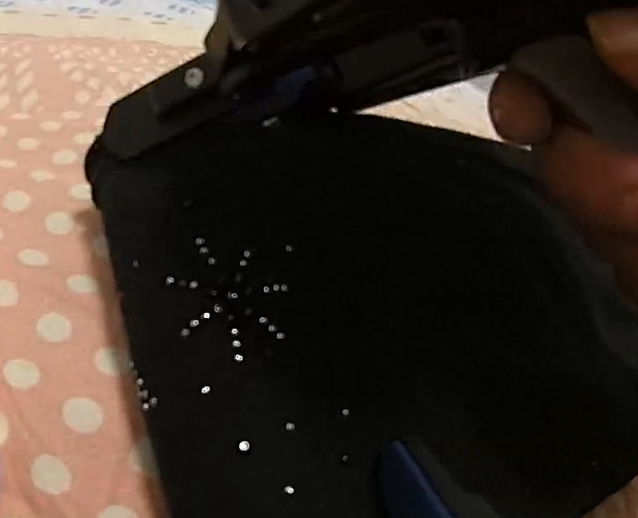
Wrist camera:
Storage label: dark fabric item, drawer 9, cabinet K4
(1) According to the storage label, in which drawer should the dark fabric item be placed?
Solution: The dark fabric item should be placed in drawer 9.
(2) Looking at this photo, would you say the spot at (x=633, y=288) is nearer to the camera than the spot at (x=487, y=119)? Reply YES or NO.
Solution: YES.
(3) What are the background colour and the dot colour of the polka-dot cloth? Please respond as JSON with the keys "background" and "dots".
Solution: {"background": "pink", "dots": "white"}
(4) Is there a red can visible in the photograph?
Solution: No, there is no red can visible in the photograph.
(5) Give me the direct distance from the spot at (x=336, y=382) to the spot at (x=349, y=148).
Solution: 4 inches.
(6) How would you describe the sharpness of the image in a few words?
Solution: Somewhat soft and grainy
